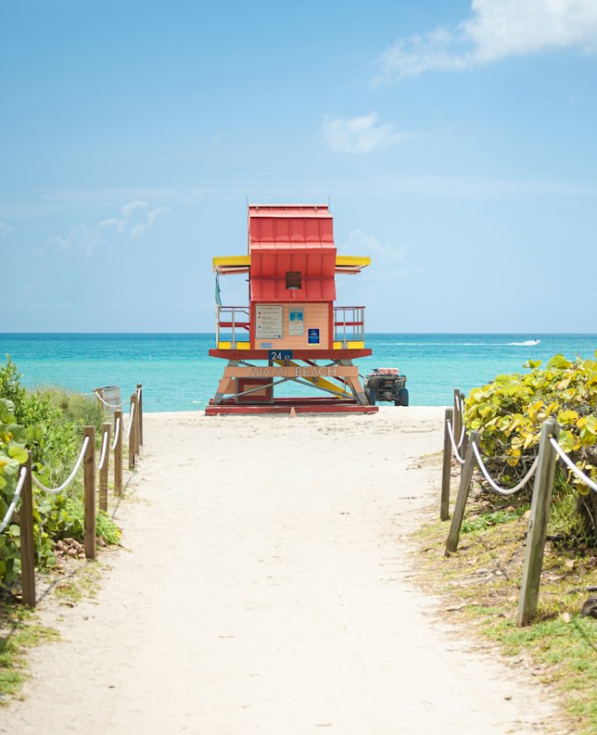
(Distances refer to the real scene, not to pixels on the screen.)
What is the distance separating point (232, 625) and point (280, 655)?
899 mm

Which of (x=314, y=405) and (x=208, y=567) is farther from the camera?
(x=314, y=405)

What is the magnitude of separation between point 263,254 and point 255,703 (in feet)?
78.3

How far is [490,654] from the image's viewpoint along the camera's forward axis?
6.58 m

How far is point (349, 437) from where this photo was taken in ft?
68.7

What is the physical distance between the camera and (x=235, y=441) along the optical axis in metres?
20.3

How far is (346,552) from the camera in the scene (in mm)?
10239

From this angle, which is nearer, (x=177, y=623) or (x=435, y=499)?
(x=177, y=623)

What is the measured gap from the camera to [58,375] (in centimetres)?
7091

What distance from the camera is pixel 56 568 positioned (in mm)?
8780

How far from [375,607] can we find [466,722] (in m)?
2.66

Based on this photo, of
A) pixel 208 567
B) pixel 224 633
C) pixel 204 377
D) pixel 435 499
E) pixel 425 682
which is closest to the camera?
pixel 425 682

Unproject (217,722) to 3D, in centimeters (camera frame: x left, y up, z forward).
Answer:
(47, -206, 543)

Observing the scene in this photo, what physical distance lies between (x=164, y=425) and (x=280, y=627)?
16347mm

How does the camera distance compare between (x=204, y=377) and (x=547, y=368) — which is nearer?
(x=547, y=368)

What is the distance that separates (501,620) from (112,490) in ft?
25.2

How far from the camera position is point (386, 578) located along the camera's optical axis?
910 centimetres

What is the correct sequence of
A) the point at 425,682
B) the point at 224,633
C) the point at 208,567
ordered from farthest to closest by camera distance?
the point at 208,567, the point at 224,633, the point at 425,682

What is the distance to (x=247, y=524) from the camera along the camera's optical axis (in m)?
11.8

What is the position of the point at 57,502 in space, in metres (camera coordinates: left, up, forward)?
(2.52, -1.42, 9.83)

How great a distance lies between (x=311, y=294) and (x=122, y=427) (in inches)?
628

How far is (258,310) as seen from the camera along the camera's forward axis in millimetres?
29361

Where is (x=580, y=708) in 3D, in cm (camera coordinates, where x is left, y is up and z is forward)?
(-158, -192, 530)
